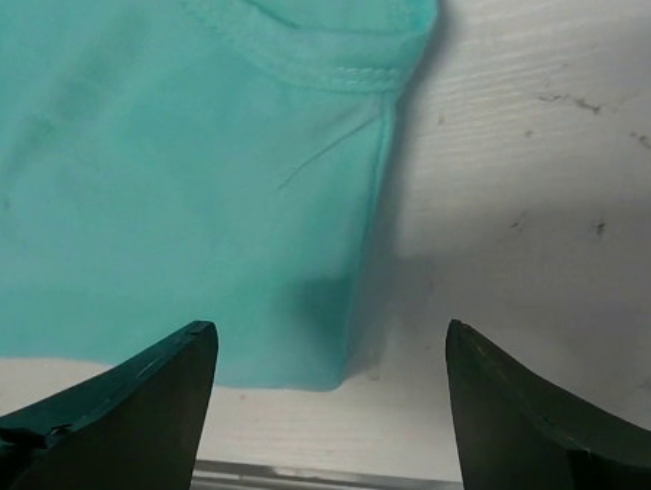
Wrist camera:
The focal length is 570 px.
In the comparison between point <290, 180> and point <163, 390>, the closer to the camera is point <163, 390>.
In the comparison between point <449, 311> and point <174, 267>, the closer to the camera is point <449, 311>.
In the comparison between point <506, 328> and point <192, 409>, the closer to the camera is point <192, 409>.
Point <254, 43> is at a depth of 6.7 inches.
